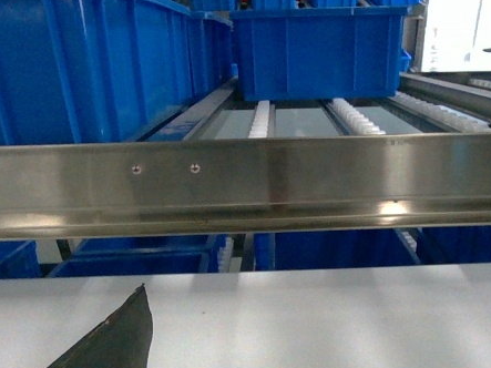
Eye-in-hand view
Along the approach axis only, how far from the fingertips to the deep blue bin at pixel (47, 54)? Report lengths in centimetres. Roughly is fine.
35 centimetres.
How should I move, left or right, to get my gripper in line with the deep blue bin at pixel (47, 54)?
Left.
